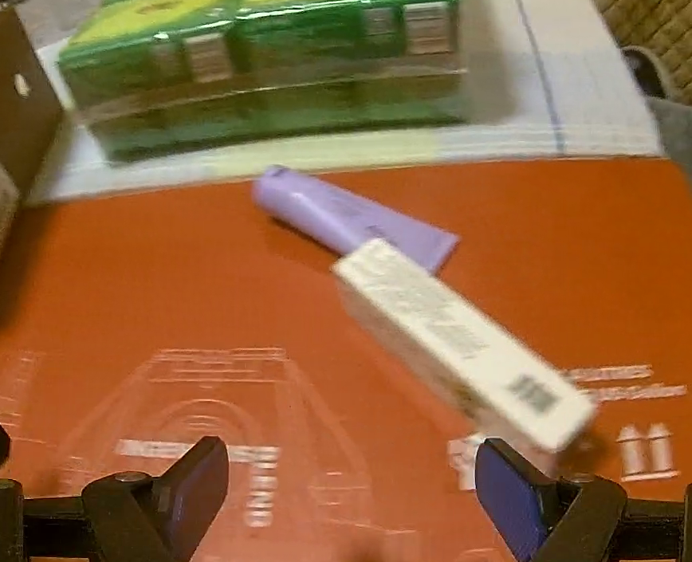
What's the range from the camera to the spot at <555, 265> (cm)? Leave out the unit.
29.5
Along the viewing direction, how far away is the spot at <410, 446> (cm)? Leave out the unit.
24.7
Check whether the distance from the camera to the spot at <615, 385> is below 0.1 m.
no
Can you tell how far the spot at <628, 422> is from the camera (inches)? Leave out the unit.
9.2
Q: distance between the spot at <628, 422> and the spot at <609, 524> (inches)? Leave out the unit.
7.1
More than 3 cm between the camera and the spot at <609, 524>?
yes
